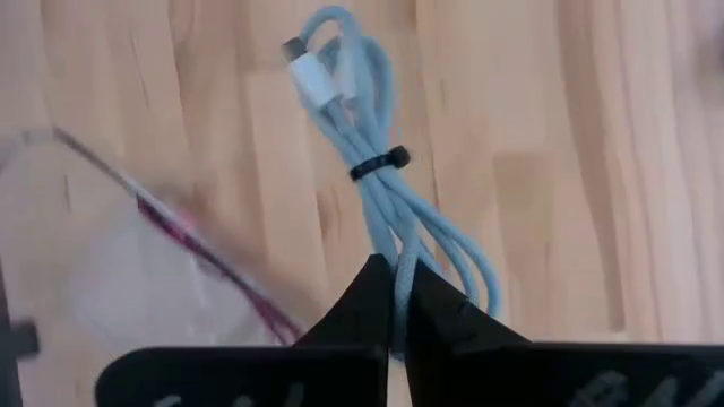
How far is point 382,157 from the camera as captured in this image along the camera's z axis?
0.111 metres

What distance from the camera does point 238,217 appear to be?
27.8cm

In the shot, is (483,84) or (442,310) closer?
(442,310)

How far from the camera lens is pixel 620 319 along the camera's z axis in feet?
0.959

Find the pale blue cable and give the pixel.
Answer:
(368, 147)

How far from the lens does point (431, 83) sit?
0.933ft

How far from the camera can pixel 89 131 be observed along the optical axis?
0.896 feet

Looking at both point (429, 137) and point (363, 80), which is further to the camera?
point (429, 137)

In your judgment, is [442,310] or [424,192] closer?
[442,310]

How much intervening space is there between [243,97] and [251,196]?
0.246ft

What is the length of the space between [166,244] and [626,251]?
36.0cm

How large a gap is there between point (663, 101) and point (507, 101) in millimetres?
129

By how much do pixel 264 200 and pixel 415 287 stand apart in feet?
0.704

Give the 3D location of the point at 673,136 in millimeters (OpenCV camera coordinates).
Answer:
(254, -56, 293)

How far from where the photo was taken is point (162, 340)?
276 mm

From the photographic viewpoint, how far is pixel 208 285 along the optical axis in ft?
0.910

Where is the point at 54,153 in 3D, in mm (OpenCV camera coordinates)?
(-227, -40, 272)

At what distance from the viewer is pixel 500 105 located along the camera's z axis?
28.7cm
